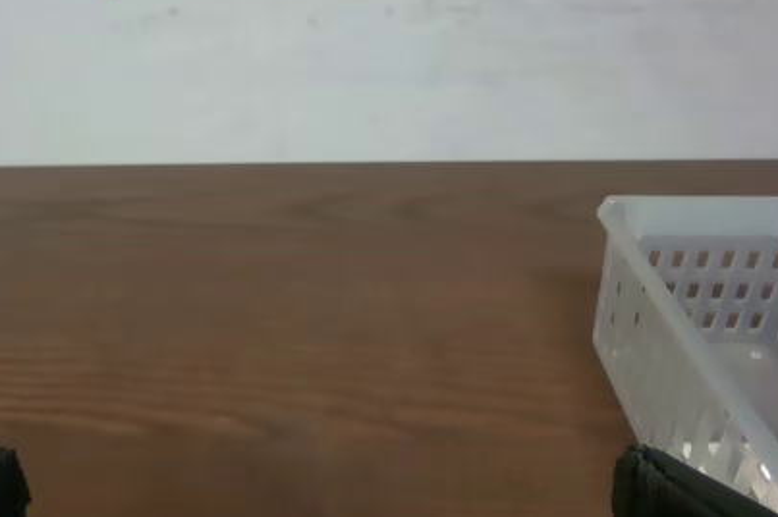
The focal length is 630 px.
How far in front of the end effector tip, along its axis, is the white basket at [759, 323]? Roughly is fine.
about 24 centimeters
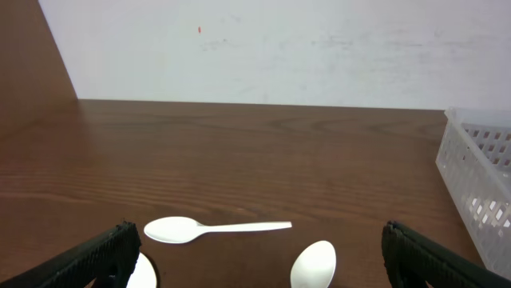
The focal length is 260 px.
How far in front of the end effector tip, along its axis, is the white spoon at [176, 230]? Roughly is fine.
about 15 centimeters
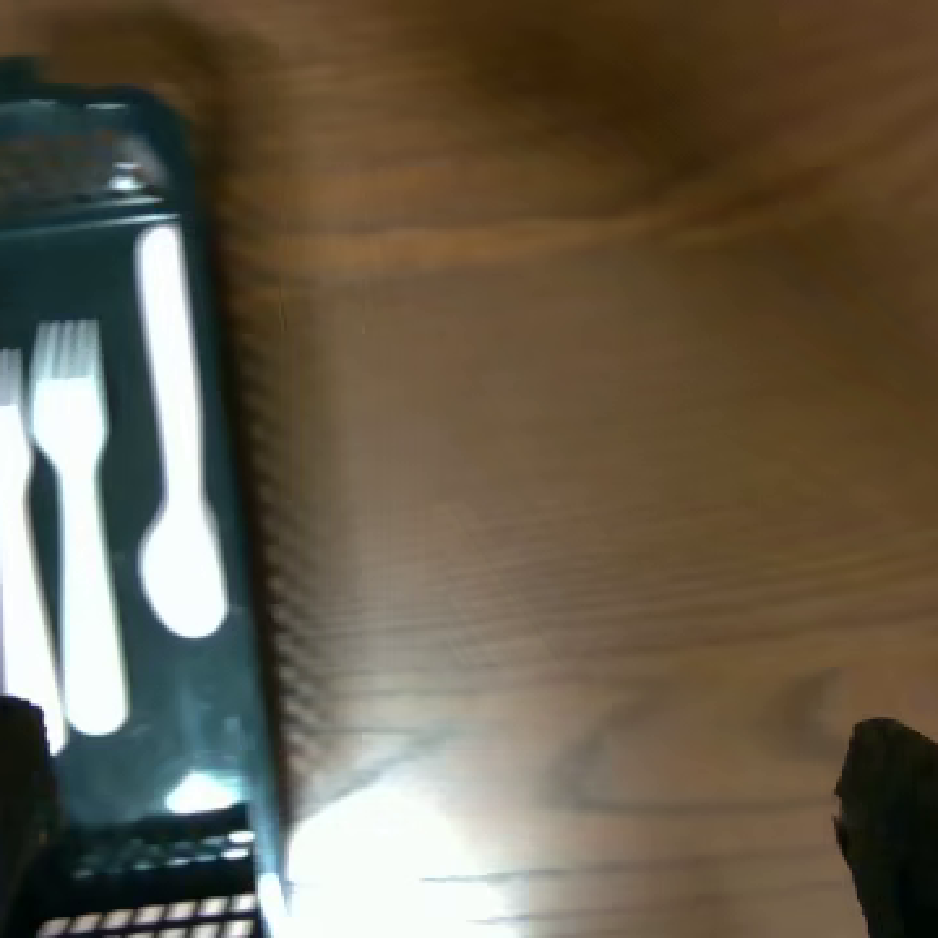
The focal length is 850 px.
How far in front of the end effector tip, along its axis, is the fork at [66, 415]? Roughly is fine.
about 23 centimeters
